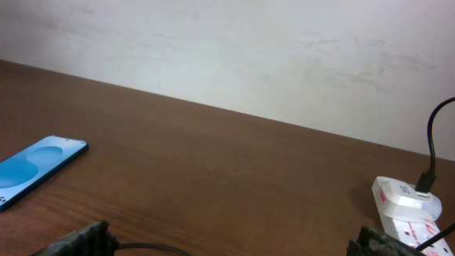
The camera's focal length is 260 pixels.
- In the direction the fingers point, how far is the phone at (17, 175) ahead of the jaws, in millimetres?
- about 210 mm
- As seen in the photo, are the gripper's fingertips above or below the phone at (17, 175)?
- below
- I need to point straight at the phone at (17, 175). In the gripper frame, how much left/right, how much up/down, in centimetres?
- left by 28.7 cm, then down by 10.7 cm
